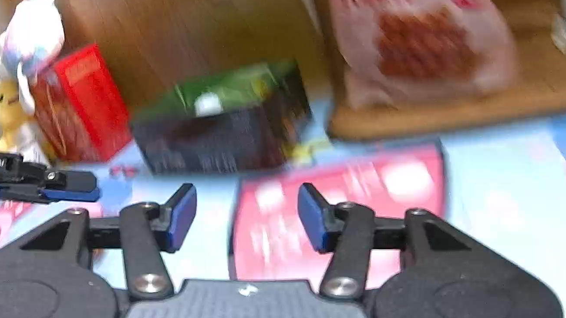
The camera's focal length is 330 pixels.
1. In a horizontally flipped print of this photo, which half, left or right, should you tell a friend to check for the part of the red box at x=88, y=100?
right
2. Coming at the green snack packets at x=236, y=87 from the same side as the plush toy: is that the right or left in the camera image?
left
3. Turning the camera which way, left or right, would fail to move the plush toy toward the centre of the frame?
right
